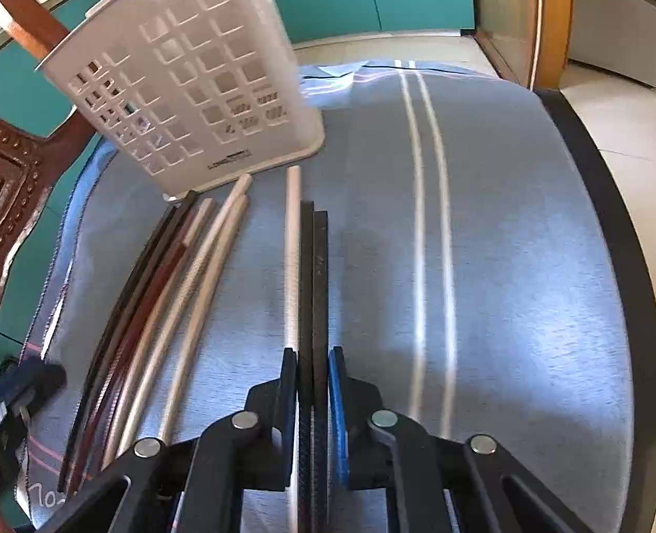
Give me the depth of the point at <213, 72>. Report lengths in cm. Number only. 14.7
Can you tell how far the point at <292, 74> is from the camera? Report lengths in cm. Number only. 16.8
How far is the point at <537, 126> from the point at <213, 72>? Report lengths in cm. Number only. 20.1
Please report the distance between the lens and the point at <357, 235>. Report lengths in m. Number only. 0.164
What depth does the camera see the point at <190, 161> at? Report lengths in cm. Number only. 20.2
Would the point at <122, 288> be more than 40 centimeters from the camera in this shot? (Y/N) N
